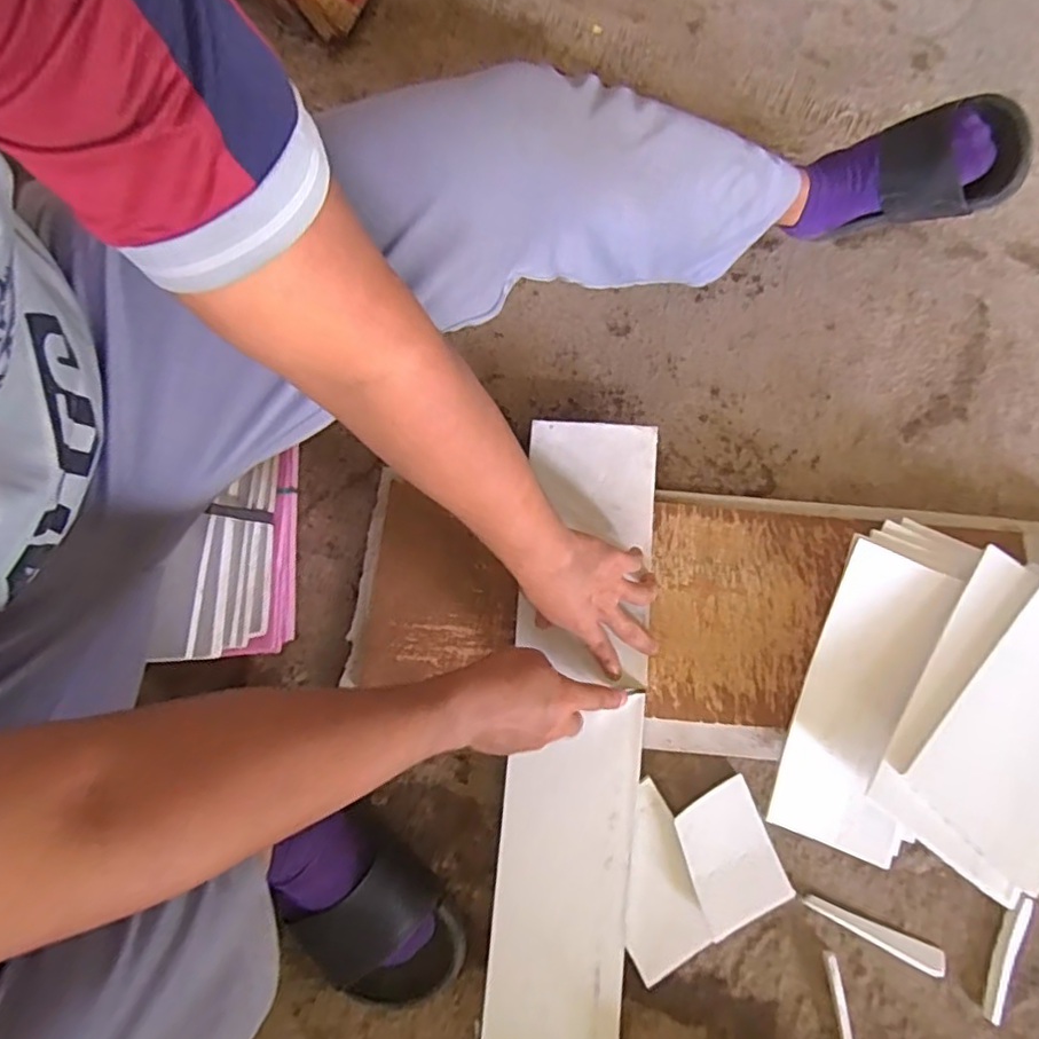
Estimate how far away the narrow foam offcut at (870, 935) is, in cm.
62.6
